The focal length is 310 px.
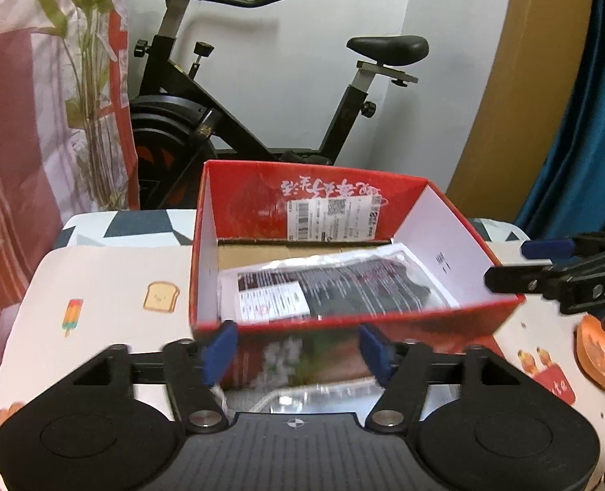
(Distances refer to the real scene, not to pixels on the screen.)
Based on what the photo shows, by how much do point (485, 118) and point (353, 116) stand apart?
0.41 meters

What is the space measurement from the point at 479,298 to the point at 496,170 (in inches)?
24.29

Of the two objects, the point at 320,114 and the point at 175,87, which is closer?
the point at 175,87

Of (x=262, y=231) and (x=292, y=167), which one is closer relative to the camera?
(x=292, y=167)

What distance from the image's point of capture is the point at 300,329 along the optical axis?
0.631ft

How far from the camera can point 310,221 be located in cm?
41.5

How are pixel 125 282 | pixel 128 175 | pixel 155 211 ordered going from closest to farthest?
pixel 125 282 → pixel 155 211 → pixel 128 175

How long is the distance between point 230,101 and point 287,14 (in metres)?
0.39

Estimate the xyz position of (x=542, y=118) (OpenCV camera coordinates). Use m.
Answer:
(0.686, -0.368, 0.630)

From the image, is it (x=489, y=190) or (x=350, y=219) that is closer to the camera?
(x=350, y=219)

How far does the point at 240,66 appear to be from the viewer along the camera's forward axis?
3.178 feet

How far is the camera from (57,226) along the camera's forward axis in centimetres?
37.4

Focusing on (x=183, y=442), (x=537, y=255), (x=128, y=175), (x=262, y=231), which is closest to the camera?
(x=183, y=442)

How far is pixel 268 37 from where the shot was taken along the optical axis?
0.92 metres

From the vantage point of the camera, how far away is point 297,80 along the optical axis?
3.432 feet

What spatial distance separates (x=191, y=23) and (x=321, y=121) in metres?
0.64

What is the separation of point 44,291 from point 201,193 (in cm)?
26.0

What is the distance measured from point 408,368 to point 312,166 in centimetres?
31.6

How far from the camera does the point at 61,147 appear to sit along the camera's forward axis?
36.0 centimetres

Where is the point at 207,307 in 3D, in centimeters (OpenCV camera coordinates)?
(-7.2, 4.6, 22.3)

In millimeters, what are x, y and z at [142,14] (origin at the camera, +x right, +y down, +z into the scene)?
(-534, -788, 721)

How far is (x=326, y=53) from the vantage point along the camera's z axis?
3.274 ft

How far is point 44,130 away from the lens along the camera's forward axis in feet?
0.99
